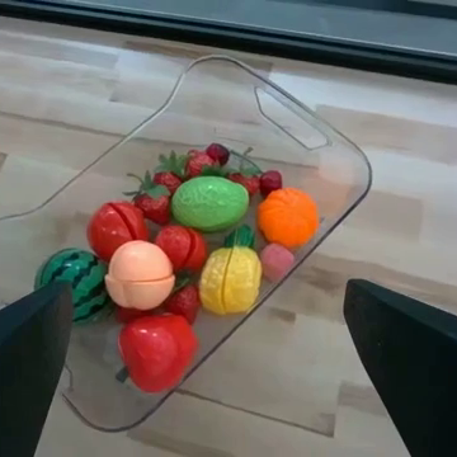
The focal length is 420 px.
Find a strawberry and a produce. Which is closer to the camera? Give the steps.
Strawberry: at (151, 197), depth ≈ 35.9 cm
Produce: at (230, 274), depth ≈ 31.9 cm
Depths: 31.9 < 35.9
Answer: produce
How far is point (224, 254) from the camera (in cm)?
33.2
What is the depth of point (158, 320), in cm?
31.1
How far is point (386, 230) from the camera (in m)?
0.37
